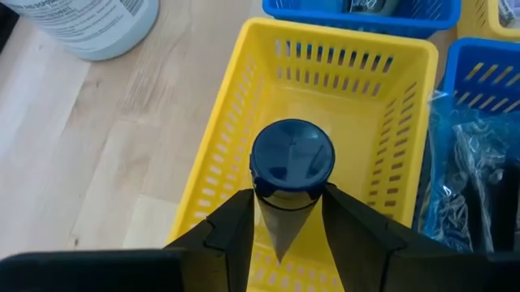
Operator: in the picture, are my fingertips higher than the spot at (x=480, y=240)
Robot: yes
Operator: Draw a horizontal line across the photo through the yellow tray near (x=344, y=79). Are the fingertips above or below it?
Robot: below
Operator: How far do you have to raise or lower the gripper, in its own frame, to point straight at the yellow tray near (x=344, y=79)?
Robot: up 3.8 centimetres
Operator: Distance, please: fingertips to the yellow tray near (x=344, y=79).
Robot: roughly 11.1 centimetres
